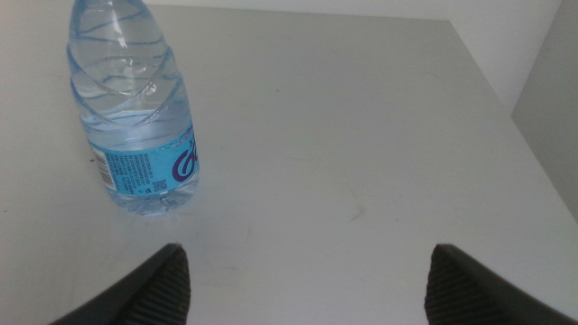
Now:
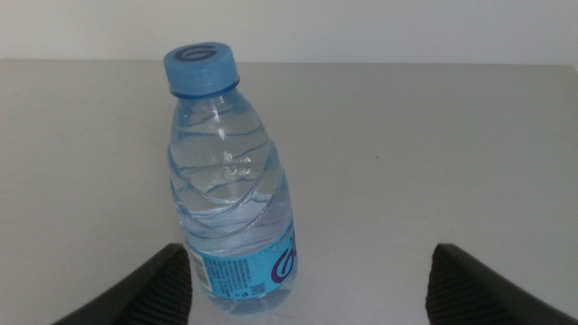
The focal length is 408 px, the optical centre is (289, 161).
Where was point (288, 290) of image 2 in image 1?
[190, 194]
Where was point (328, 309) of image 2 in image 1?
[227, 207]
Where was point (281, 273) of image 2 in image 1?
[182, 173]
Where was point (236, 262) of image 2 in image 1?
[137, 156]
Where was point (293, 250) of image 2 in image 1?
[193, 154]
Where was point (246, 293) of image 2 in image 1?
[148, 190]
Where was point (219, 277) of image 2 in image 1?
[121, 173]
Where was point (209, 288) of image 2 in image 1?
[112, 187]
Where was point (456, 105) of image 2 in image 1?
[350, 49]
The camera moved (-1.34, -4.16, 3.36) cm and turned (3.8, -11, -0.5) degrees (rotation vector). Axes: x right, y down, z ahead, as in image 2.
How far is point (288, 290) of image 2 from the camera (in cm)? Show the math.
Same point in image 1: (190, 194)
Lens distortion: small
With the camera's turn undone = (190, 194) rotated by (-3.8, 11, 0.5) degrees = (269, 220)
Parallax in y = 220 - 290 = -70 px
Pixels from centre = 220 - 161 = 59 px
Depth = (focal length * move down - pixels from centre * move ahead) / parallax = (408 * (-4.16) - 59 * 3.36) / (-70) = (-1697.28 - 198.24) / (-70) = -1895.52 / (-70) = 27.1 cm
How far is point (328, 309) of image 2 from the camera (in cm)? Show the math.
Same point in image 1: (227, 207)
Lens distortion: small
With the camera's turn undone = (227, 207) rotated by (-3.8, 11, 0.5) degrees = (305, 234)
Parallax in y = 234 - 309 = -75 px
Pixels from centre = 234 - 161 = 73 px
Depth = (focal length * move down - pixels from centre * move ahead) / parallax = (408 * (-4.16) - 73 * 3.36) / (-75) = (-1697.28 - 245.28) / (-75) = -1942.56 / (-75) = 25.9 cm
